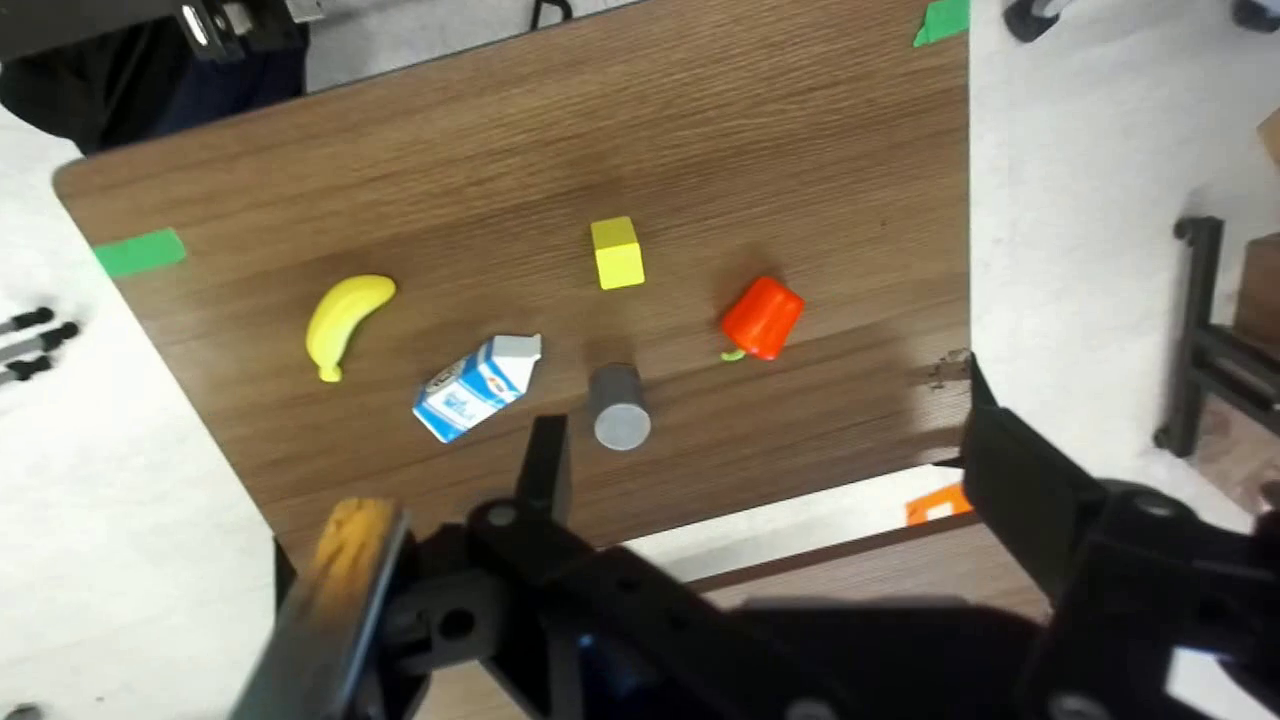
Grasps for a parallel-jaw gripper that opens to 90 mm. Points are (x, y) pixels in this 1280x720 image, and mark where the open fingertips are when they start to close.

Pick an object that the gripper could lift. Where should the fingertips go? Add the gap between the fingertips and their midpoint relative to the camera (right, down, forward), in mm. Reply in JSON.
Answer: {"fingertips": [[306, 297], [369, 331]], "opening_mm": 49, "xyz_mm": [-227, -36, 547]}

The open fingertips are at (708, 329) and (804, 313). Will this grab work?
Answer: Yes

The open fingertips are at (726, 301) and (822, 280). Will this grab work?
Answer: No

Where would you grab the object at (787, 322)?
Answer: [[720, 290], [797, 330]]

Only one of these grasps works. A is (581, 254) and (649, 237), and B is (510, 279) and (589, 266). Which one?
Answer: A

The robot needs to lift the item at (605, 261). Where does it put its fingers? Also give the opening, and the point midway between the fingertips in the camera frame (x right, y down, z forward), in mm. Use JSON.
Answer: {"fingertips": [[581, 256], [651, 245]], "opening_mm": 51, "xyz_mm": [-20, -81, 525]}

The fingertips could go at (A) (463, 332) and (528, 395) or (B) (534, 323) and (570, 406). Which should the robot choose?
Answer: A

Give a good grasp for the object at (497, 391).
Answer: [[416, 373], [533, 374]]

